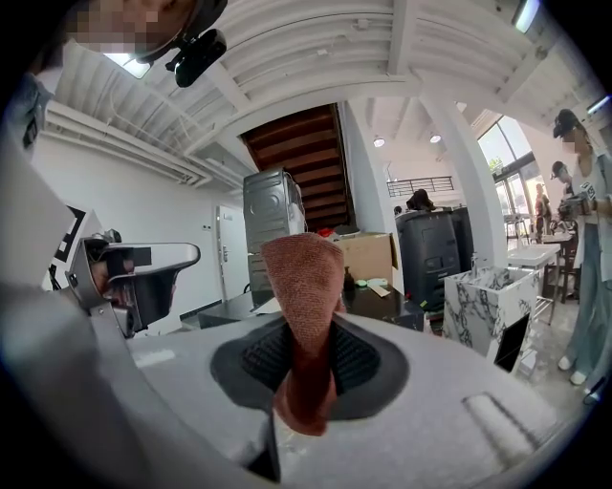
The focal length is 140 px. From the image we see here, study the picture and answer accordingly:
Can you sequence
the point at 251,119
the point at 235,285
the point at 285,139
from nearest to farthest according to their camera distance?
the point at 251,119 → the point at 285,139 → the point at 235,285

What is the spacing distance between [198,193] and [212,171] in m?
0.589

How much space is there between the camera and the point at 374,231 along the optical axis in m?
1.440

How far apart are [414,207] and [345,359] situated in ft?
5.316

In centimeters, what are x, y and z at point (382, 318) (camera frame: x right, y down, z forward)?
(24.8, 26.3, 41.8)

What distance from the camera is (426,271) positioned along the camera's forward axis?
1040 mm

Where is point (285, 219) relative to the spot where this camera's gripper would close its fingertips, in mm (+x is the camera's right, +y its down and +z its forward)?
(-214, -249, 1224)

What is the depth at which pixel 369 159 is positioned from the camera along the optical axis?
113.8 centimetres

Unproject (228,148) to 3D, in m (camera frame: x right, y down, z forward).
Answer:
(-1.143, -1.296, 1.682)

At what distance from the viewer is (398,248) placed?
1053 millimetres

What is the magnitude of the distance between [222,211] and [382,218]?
9.907 feet

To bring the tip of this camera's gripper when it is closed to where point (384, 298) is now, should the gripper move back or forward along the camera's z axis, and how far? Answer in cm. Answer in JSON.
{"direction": "forward", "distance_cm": 48.0}

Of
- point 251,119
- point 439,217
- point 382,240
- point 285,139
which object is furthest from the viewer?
point 285,139

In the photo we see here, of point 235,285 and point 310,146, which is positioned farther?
point 235,285

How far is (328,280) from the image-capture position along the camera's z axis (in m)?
0.095

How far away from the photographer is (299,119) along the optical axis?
5.120ft

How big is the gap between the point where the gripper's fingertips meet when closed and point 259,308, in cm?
74.1

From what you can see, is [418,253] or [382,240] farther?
[418,253]

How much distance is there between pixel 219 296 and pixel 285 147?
2.900m

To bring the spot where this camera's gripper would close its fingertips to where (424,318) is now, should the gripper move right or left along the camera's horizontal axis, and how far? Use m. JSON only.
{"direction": "right", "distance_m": 0.403}

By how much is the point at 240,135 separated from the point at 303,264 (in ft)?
7.507

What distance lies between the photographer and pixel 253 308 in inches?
27.89

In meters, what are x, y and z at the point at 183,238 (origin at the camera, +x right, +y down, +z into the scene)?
(-2.085, -0.029, 1.948)

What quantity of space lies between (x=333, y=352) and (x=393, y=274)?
46.30 inches

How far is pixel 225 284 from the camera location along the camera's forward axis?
260.9cm

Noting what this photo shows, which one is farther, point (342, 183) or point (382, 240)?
point (342, 183)

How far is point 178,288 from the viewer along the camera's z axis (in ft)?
5.641
